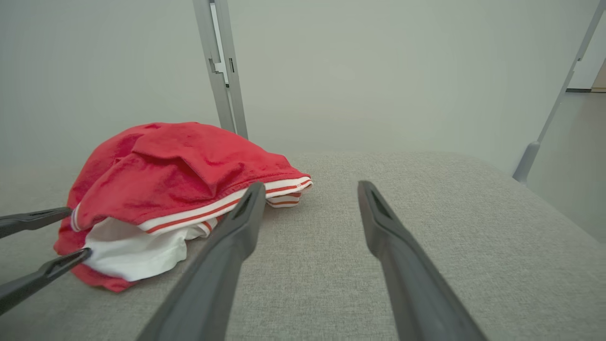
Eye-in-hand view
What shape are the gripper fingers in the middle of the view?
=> Long and tapered, narrowing toward the tips
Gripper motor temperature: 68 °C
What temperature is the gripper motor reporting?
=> 68 °C
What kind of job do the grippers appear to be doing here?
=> Handling or folding a piece of clothing
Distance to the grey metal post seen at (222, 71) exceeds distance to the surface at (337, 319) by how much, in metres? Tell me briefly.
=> I'd say 0.467 meters.
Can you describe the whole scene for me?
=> A crumpled red garment with white-striped trim and a white inner part lies on the left of a grey, textured surface, with dark gripper fingers reaching it from the left edge. Two more dark gripper fingers point into the view from the bottom. Pale panels and metal posts stand behind the surface.
